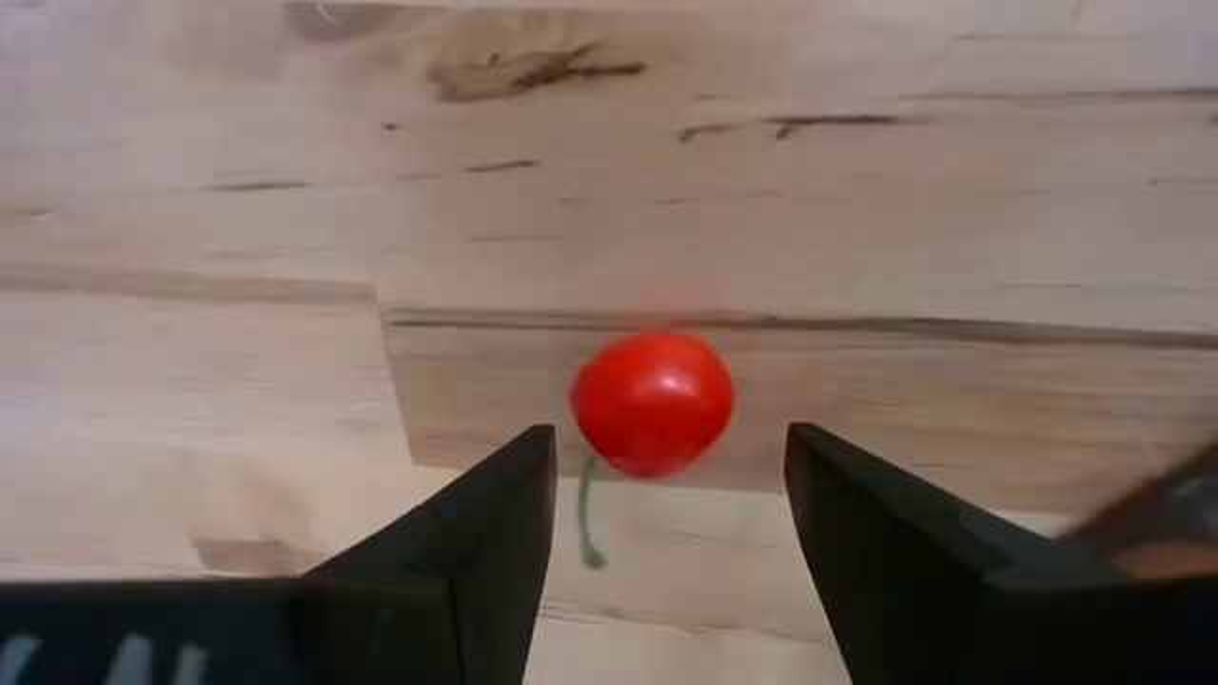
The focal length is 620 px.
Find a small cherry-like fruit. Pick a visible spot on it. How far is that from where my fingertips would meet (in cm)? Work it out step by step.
Where the fingertips would meet: at (680, 447), depth ≈ 10.9 cm
Small cherry-like fruit: at (649, 402), depth ≈ 10.1 cm
Forward = object depth - fingertip depth = 10.1 - 10.9 = -0.8 cm
Right of the fingertips ≈ -0.6 cm
Down from the fingertips ≈ -0.9 cm
Total distance = √(forward² + right² + down²) = √((-0.8)² + (-0.6)² + (-0.9)²) = 1.3 cm
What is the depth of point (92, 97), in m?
0.090
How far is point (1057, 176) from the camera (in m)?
0.087
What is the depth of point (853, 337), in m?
0.104
